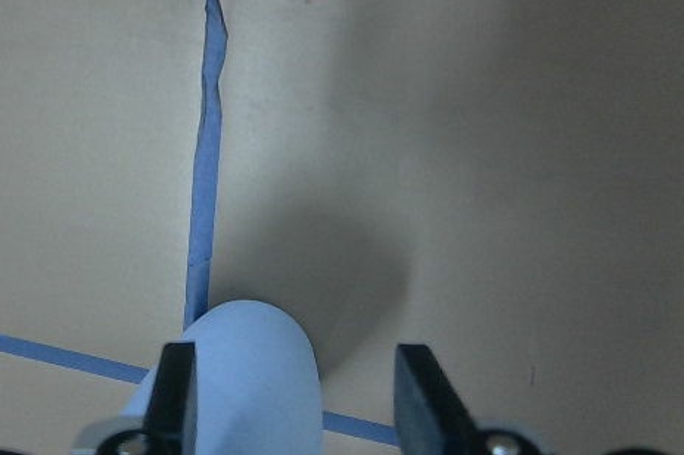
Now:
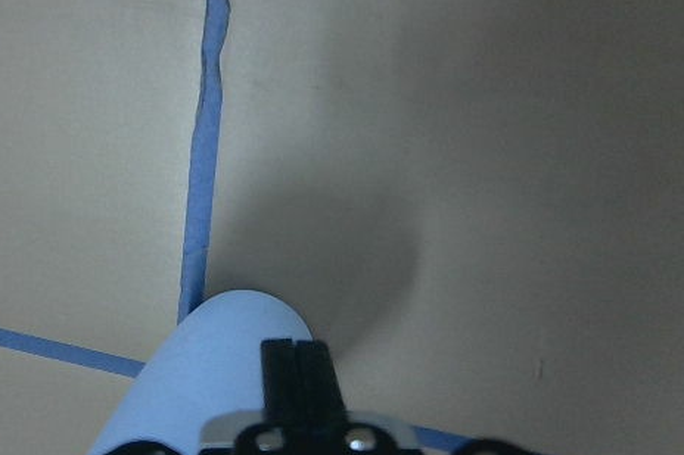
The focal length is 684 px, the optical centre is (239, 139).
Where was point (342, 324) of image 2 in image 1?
[339, 333]
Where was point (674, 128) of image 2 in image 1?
[647, 144]
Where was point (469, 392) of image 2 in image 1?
[462, 397]
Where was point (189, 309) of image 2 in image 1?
[193, 319]
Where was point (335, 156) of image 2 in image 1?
[328, 173]
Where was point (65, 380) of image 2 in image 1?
[78, 388]
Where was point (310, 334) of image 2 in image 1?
[309, 343]
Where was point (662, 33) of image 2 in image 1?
[632, 54]
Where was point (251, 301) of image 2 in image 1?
[251, 310]
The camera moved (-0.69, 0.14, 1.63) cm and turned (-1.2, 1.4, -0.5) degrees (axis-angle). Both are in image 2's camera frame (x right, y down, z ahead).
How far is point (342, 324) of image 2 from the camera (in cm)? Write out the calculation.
In image 1: (339, 333)
Lens distortion: small
With the camera's turn undone = (339, 333) rotated by (1.2, -1.4, 0.5) degrees = (320, 318)
Disparity in x = 320 - 342 = -22 px
Pixels from centre = 320 - 239 = 81 px
Depth = (focal length × move right - pixels from centre × move ahead) / disparity = (684 × (-0.69) - 81 × 1.63) / (-22) = (-471.96 - 132.03) / (-22) = -603.99 / (-22) = 27.5 cm
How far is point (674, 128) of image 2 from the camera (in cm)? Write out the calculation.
In image 1: (647, 144)
Lens distortion: small
With the camera's turn undone = (647, 144) rotated by (1.2, -1.4, 0.5) degrees = (625, 133)
Disparity in x = 625 - 674 = -49 px
Pixels from centre = 625 - 239 = 386 px
Depth = (focal length × move right - pixels from centre × move ahead) / disparity = (684 × (-0.69) - 386 × 1.63) / (-49) = (-471.96 - 629.18) / (-49) = -1101.14 / (-49) = 22.5 cm
